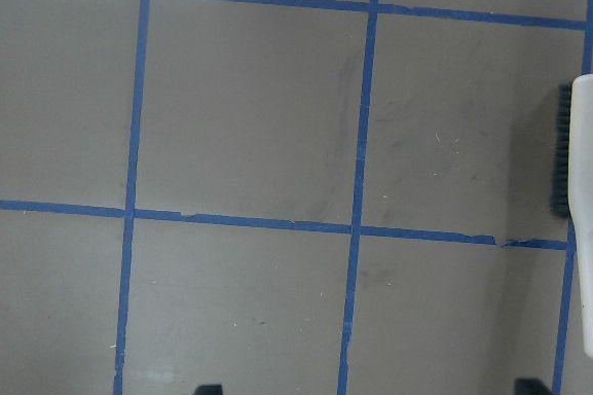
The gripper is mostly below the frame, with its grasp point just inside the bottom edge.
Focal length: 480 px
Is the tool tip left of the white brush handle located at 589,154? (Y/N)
Y
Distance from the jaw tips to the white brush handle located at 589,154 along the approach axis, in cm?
approx. 31.6 cm
